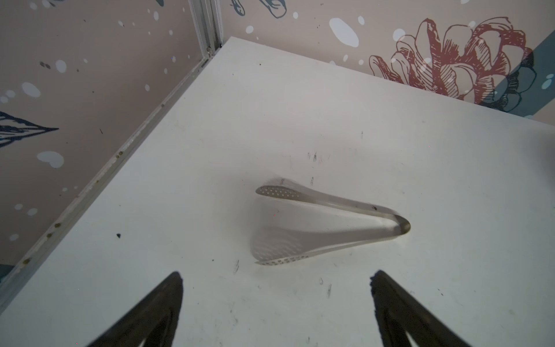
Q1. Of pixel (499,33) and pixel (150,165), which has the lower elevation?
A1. Pixel (150,165)

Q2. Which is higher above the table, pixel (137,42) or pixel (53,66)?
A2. Pixel (53,66)

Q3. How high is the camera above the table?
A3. About 0.228 m

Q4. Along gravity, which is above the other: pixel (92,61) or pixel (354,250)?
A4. Pixel (92,61)

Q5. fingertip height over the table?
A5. About 0.121 m

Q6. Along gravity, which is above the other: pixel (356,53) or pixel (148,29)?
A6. Pixel (148,29)

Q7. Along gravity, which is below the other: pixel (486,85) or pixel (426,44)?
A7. Pixel (486,85)

